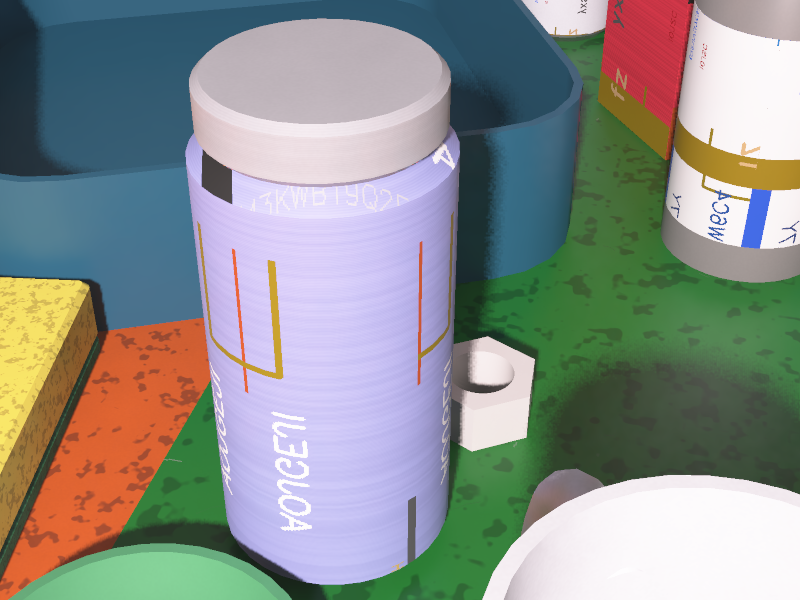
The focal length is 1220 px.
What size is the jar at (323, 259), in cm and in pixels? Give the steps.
Actual size ~ 14.6 cm
Edges: (323, 19), (323, 583)
Apparent size = 583 - 19 = 564 px
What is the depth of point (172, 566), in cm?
32.0
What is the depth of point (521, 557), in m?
0.189
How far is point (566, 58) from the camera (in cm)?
46.5
